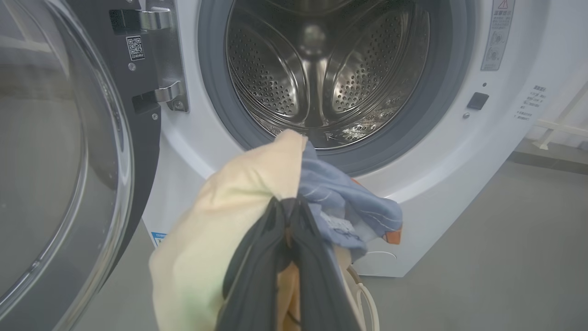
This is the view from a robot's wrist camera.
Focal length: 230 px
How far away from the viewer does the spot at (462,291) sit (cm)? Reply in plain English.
The camera is 54.7 centimeters from the spot at (462,291).
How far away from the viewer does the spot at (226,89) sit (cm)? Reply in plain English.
The camera is 28.4 centimeters from the spot at (226,89).
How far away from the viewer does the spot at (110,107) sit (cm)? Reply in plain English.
The camera is 17.5 centimeters from the spot at (110,107).
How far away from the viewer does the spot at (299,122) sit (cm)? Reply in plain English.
The camera is 64.3 centimeters from the spot at (299,122).
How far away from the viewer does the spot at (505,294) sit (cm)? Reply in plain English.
The camera is 55.3 centimeters from the spot at (505,294).
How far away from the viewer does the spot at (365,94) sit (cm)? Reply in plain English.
The camera is 60.6 centimeters from the spot at (365,94).
